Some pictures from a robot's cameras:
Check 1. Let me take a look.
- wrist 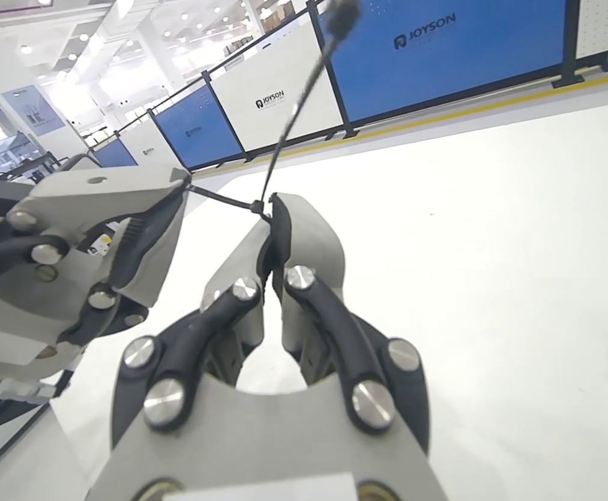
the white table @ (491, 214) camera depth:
29.3 cm
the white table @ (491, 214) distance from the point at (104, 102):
874.0 cm
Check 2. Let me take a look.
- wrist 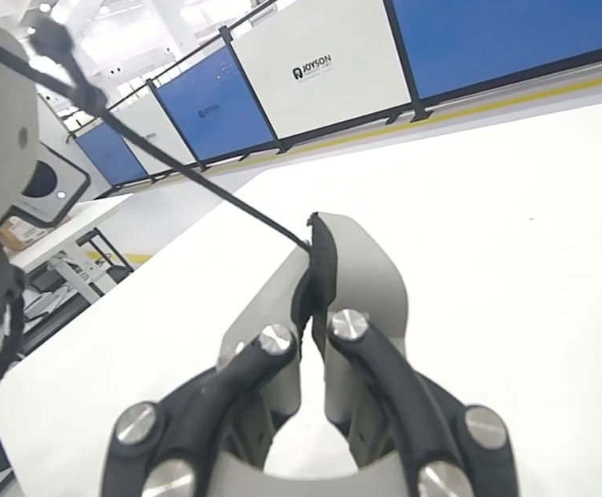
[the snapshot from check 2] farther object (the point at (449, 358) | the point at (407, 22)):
The point at (407, 22)
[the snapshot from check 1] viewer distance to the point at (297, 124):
269.9 cm
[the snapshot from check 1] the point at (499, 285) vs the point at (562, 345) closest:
The point at (562, 345)
